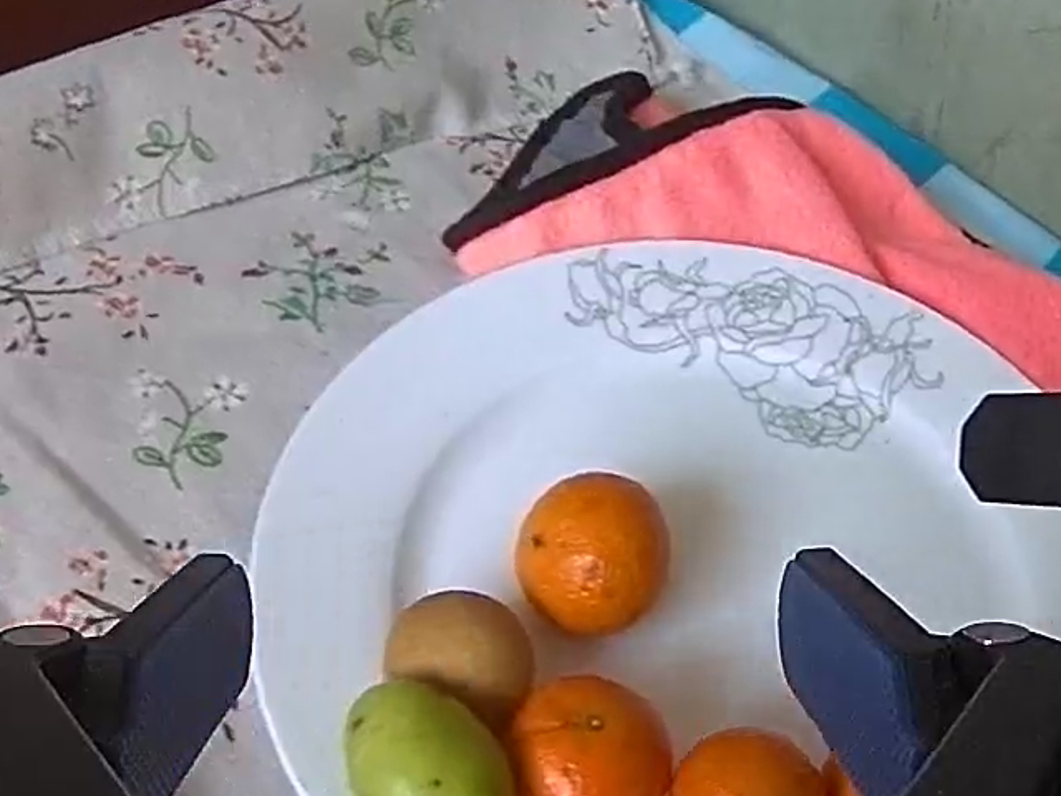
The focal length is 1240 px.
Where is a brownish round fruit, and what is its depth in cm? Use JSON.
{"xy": [461, 647], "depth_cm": 22.8}
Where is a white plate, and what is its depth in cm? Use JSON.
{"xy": [877, 488], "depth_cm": 29.1}
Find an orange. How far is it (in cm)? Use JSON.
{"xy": [589, 760], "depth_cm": 21.2}
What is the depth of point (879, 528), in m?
0.28
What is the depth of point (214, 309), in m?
0.33
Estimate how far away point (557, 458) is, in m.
0.29
